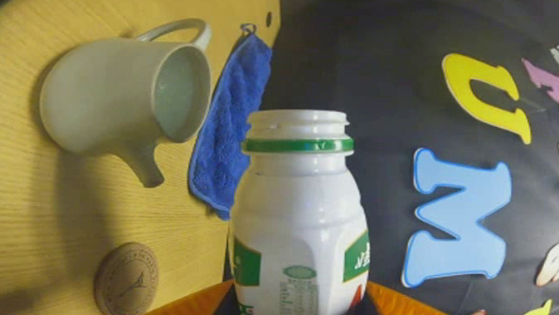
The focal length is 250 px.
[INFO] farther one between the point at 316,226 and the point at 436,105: the point at 436,105
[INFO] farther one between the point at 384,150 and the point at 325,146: the point at 384,150
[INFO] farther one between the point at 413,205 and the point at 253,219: the point at 413,205
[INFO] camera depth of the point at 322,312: 86 mm
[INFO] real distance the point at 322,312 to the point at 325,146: 79 mm
